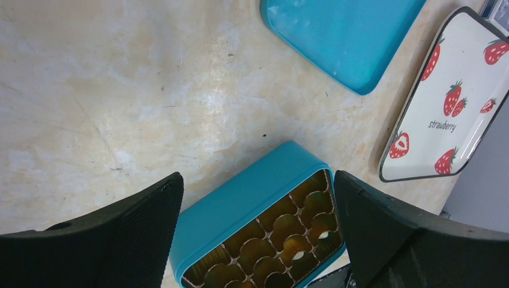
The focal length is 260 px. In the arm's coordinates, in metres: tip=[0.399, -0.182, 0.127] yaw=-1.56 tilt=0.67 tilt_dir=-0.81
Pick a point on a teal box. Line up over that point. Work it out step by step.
Teal box: at (257, 238)
Going straight down, the gripper lands at: (197, 121)
Gap right in the picture: about 0.039 m
Gap up in the picture: about -0.123 m
Picture right, in the arm's axes = (cos(yaw), sin(yaw)) = (cos(-1.56), sin(-1.56)) = (0.011, -1.000)
Picture up, in the arm's axes = (-sin(yaw), cos(yaw)) = (1.000, 0.011)
Move = gap right * picture right + gap up * picture up = 0.039 * (0.011, -1.000) + (-0.123) * (1.000, 0.011) = (-0.123, -0.040) m
New position = tip + move = (0.399, -0.182) + (-0.123, -0.040) = (0.276, -0.222) m
Length of the move = sqrt((-0.123)^2 + (-0.040)^2) = 0.129 m
Lined up before moving (within 0.02 m)? 0.129 >= 0.02, so no
